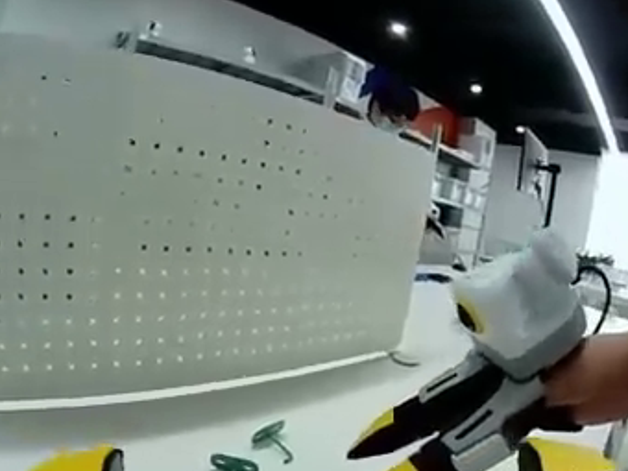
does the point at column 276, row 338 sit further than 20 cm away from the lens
yes

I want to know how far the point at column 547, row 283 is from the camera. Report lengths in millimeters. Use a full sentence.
Measured from the camera, the point at column 547, row 283 is 190 mm away.

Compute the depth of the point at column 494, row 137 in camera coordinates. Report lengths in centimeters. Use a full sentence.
The distance from the camera to the point at column 494, row 137 is 507.5 cm.

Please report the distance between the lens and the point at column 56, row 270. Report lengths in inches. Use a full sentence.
The estimated depth of the point at column 56, row 270 from the camera is 12.5 in.

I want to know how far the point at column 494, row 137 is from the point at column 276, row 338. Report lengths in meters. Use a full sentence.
The distance from the point at column 494, row 137 to the point at column 276, row 338 is 5.497 m.

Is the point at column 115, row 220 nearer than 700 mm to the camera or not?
yes

